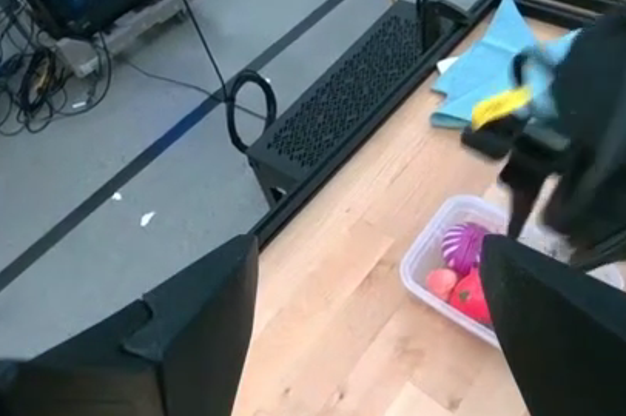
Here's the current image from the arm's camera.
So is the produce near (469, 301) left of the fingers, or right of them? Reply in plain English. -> Compared with the jaws, the produce near (469, 301) is off to the right.
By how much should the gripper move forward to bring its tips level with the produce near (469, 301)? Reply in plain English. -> In the pointing direction, the distance still to close between the jaws and the produce near (469, 301) is 0.288m.
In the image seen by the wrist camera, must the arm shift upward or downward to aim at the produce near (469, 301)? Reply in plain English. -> In my own camera frame, to point at the produce near (469, 301) I have to go down.
